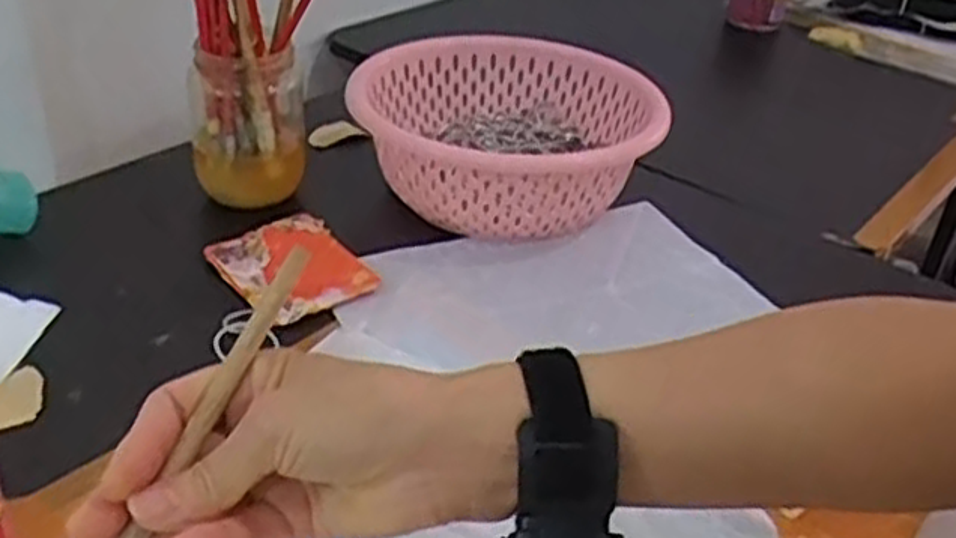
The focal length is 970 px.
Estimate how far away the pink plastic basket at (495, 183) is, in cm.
72.3
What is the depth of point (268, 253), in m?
0.632
